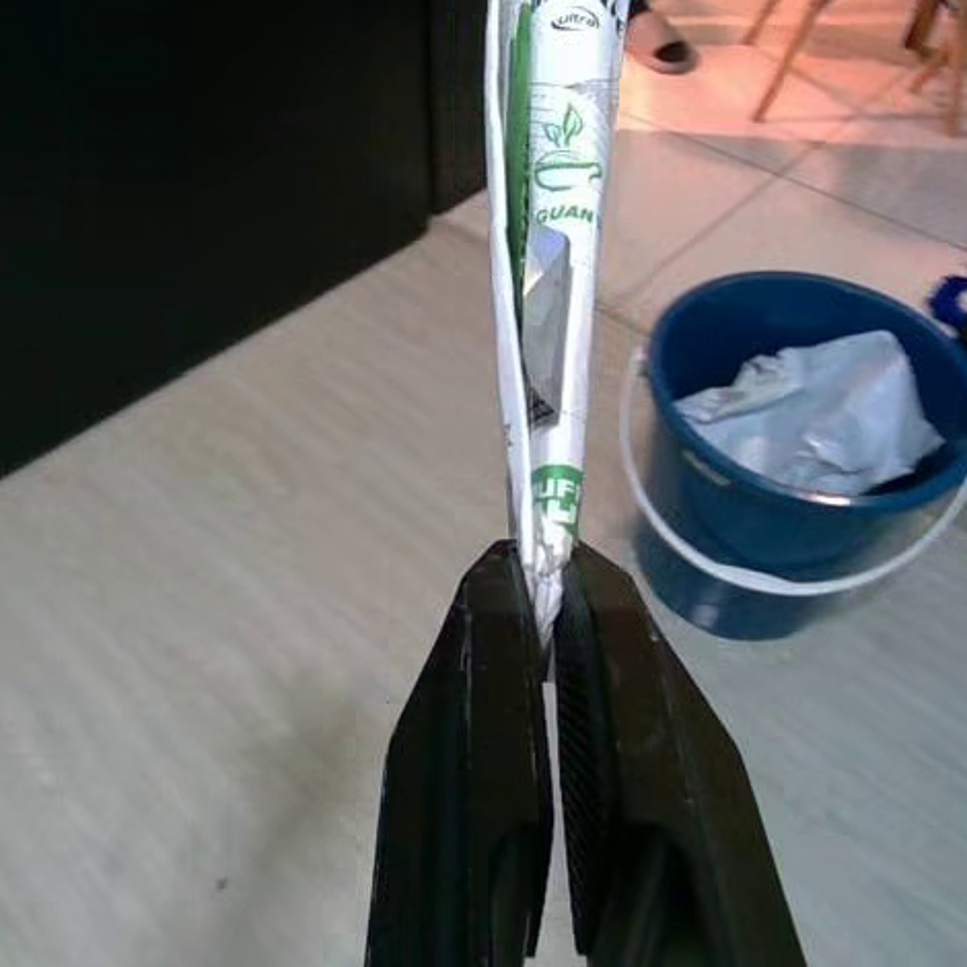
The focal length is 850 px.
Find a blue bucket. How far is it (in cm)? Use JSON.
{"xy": [749, 554], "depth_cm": 75.2}
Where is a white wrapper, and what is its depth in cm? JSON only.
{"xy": [570, 19], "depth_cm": 11.2}
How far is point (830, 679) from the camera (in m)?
0.888
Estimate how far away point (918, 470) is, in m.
0.784
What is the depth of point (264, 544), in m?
1.005
